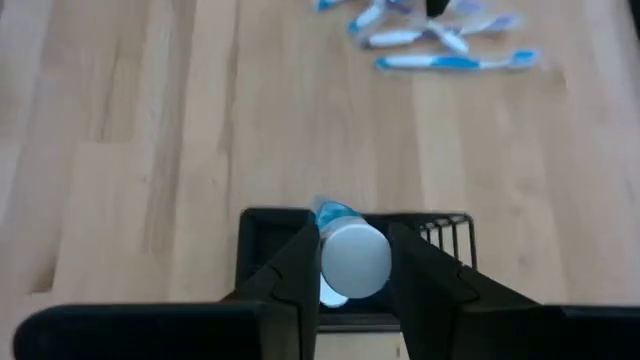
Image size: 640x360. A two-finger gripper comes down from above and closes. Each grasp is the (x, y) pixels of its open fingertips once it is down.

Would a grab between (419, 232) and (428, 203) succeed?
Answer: Yes

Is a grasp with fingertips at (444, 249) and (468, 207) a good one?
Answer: Yes

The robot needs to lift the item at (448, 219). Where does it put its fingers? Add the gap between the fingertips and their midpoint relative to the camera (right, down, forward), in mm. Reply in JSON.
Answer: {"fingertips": [[438, 245], [462, 203]], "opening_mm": 50, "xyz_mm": [125, 41, 311]}

